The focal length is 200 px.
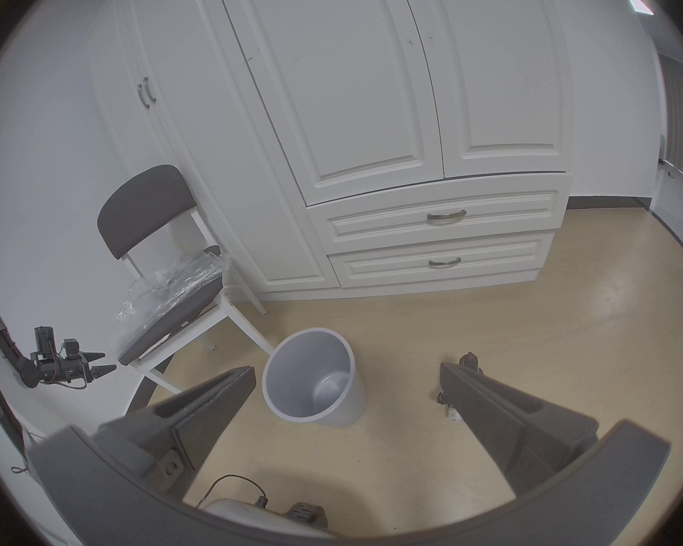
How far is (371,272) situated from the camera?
0.735 meters

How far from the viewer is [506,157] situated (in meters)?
0.369

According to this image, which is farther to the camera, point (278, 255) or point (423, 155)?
point (278, 255)

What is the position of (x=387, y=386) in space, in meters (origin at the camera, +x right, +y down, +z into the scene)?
(0.140, 0.344, 0.554)

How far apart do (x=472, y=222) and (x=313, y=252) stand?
20.84 inches

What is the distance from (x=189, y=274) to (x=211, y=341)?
66.9 cm

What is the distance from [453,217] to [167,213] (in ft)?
3.012

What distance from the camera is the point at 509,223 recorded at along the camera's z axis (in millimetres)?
467

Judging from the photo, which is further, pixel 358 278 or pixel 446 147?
pixel 358 278

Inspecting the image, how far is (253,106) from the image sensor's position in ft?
1.309

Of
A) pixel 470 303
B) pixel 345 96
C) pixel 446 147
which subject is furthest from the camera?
pixel 470 303

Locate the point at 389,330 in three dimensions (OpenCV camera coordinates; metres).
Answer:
(0.173, 0.207, 0.700)

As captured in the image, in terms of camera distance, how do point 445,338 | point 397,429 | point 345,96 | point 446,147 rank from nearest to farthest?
point 345,96, point 446,147, point 397,429, point 445,338

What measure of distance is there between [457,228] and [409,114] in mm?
332

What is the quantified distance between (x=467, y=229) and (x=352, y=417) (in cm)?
61.1

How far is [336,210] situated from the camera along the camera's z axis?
0.570 meters

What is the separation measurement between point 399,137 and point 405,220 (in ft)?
0.736

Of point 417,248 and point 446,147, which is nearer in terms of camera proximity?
point 446,147

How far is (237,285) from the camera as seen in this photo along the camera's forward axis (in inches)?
38.75

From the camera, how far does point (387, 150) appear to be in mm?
438

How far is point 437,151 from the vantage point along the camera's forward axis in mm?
412

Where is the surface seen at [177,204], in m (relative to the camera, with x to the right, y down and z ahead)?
(-0.574, -0.237, 0.556)

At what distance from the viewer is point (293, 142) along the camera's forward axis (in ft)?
1.508
